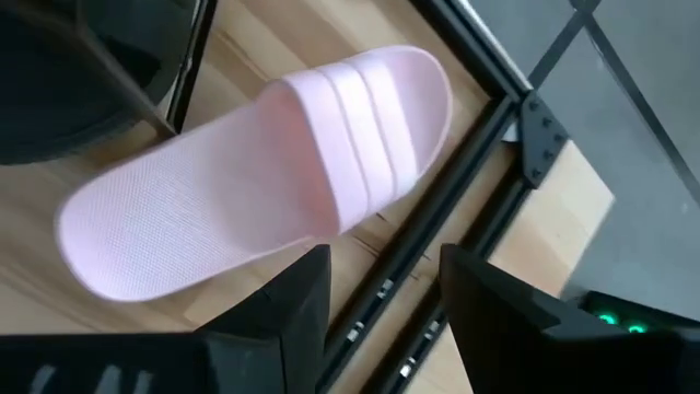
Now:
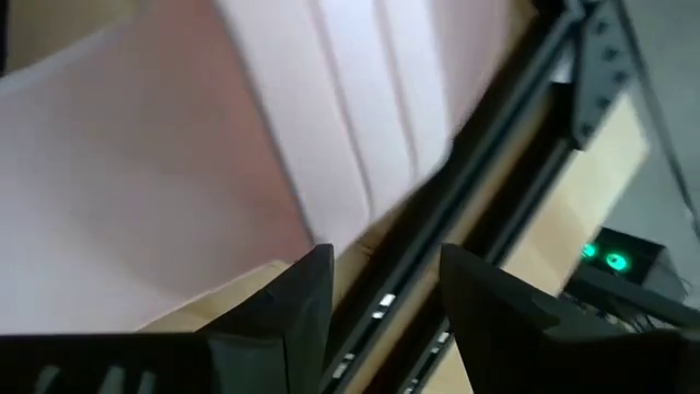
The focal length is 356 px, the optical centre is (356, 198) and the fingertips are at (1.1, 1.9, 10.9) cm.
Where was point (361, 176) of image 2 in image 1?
[363, 180]
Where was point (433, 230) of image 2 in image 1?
[419, 238]
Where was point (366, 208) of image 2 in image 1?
[364, 200]
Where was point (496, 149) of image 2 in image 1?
[463, 184]
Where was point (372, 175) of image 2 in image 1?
[369, 180]
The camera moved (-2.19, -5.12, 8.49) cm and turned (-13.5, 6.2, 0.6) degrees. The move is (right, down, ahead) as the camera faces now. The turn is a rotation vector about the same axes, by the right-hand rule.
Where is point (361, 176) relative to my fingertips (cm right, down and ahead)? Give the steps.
In image 1: (363, 180)
Lens distortion: small
With the camera's turn undone = (363, 180) rotated by (13.5, -6.2, -0.6) degrees = (323, 93)
Parallax in y = 93 - 176 = -83 px
Pixels from centre = 93 - 198 = -105 px
Depth = (focal length · move down - pixels from centre · move ahead) / parallax = (356 · (-5.12) - (-105) · 8.49) / (-83) = (-1822.72 - (-891.45)) / (-83) = -931.27 / (-83) = 11.2 cm
Right of the camera = (x - centre x) · depth / focal length = (361 - 356) · 11.2 / 356 = 0.2 cm
Down from the camera = (y - centre y) · depth / focal length = (176 - 198) · 11.2 / 356 = -0.7 cm
Offset = (right, down, depth) - fingertips = (0.2, -0.7, 11.2) - (1.1, 1.9, 10.9) = (-0.9, -2.6, 0.3) cm
Is that point where the fingertips would close? no
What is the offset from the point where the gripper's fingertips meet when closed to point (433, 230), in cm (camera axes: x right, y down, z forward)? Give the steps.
In image 1: (419, 238)
Lens distortion: small
With the camera's turn undone = (419, 238) rotated by (13.5, -6.2, -0.6) degrees = (380, 153)
Parallax in y = 153 - 230 = -77 px
Pixels from centre = 153 - 198 = -45 px
Depth = (focal length · move down - pixels from centre · move ahead) / parallax = (356 · (-5.12) - (-45) · 8.49) / (-77) = (-1822.72 - (-382.05)) / (-77) = -1440.67 / (-77) = 18.7 cm
Right of the camera = (x - centre x) · depth / focal length = (433 - 356) · 18.7 / 356 = 4.0 cm
Down from the camera = (y - centre y) · depth / focal length = (230 - 198) · 18.7 / 356 = 1.7 cm
Offset = (right, down, depth) - fingertips = (4.0, 1.7, 18.7) - (1.1, 1.9, 10.9) = (2.9, -0.2, 7.8) cm
Is that point where the fingertips would close? no
